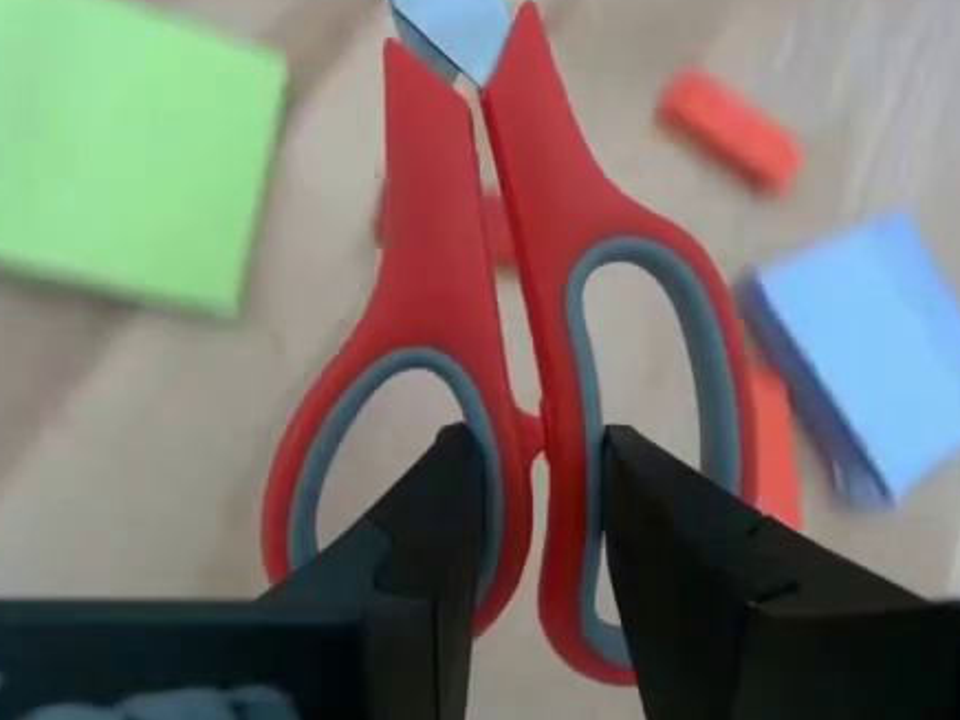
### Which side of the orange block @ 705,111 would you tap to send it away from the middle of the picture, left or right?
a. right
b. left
b

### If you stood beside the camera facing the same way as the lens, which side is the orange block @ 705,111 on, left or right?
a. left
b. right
b

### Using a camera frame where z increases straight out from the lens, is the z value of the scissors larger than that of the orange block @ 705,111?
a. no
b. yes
a

